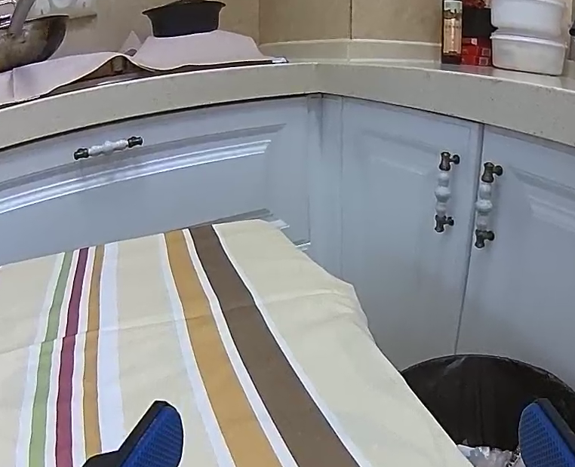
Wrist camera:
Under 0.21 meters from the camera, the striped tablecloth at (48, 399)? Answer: no
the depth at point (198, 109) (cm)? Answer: roughly 78.7 centimeters
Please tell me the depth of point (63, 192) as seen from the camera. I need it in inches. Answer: roughly 28.5 inches
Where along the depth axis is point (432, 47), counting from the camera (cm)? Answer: roughly 102.8 centimeters
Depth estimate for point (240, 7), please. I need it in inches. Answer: roughly 51.1 inches
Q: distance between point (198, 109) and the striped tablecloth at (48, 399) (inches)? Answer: roughly 23.5 inches
